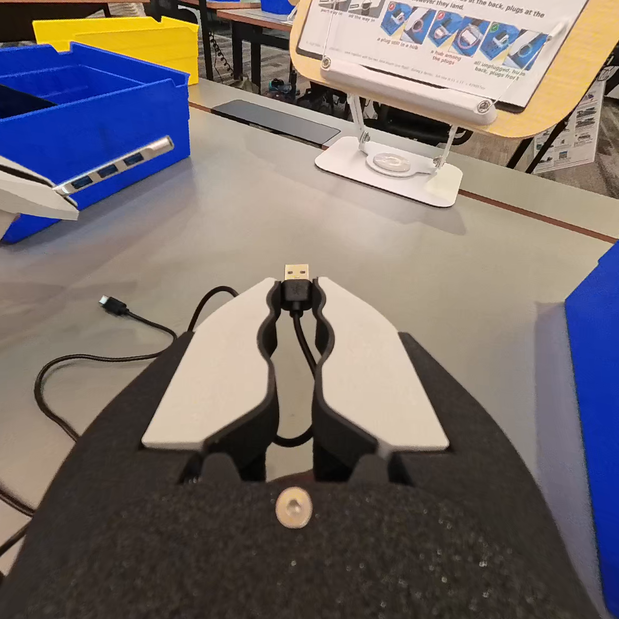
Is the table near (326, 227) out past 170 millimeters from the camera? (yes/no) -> Yes.
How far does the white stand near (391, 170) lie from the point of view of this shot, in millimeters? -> 473 millimeters, roughly.
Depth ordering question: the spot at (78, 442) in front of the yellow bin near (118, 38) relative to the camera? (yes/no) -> Yes.
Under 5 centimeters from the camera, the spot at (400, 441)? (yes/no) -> No.
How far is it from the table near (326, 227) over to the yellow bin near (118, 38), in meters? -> Roughly 0.523 meters.
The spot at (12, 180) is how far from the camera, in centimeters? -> 15.8 centimeters.
